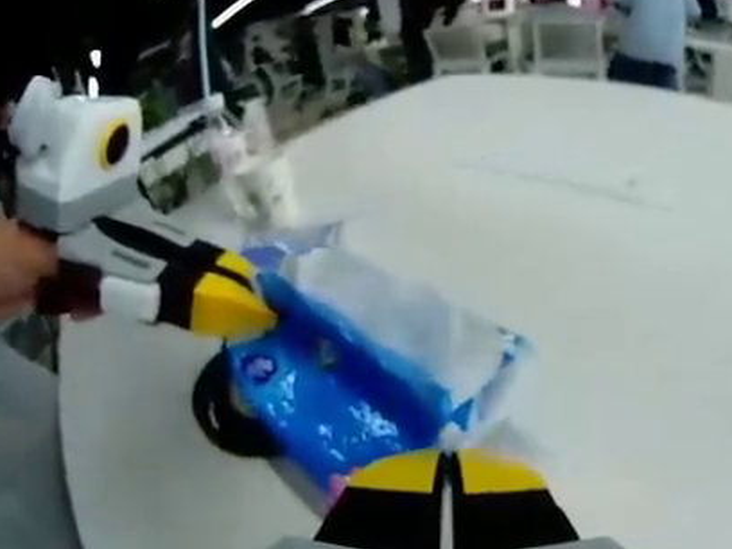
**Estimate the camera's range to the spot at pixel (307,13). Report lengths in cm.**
483.1 centimeters

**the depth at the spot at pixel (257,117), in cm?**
186.3 centimeters

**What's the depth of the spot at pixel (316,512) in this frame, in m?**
0.176 meters

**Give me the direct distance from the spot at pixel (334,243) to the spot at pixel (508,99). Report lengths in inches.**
22.1 inches

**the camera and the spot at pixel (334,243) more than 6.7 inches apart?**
yes

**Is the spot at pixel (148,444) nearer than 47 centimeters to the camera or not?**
yes

